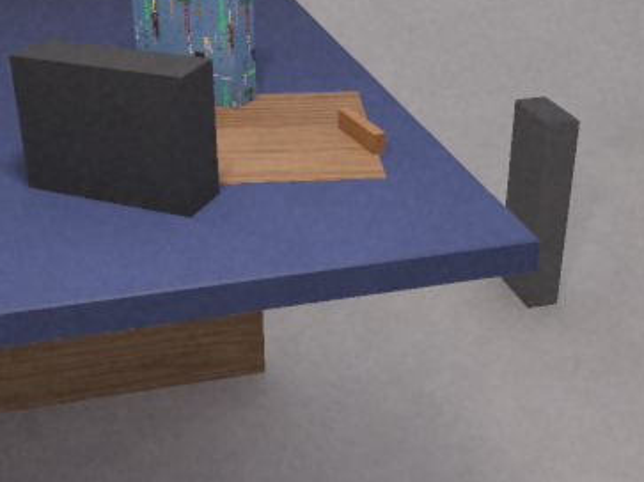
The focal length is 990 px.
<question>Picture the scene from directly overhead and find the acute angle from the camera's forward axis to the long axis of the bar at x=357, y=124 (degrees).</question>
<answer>25</answer>
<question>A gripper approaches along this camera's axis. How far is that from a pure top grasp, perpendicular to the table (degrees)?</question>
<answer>62</answer>
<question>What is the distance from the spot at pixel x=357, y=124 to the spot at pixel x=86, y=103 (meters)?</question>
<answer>0.262</answer>
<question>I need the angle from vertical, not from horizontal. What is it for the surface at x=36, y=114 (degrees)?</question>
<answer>0</answer>
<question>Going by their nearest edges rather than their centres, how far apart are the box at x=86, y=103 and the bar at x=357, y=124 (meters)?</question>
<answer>0.156</answer>
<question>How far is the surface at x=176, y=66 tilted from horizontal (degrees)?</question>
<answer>1</answer>
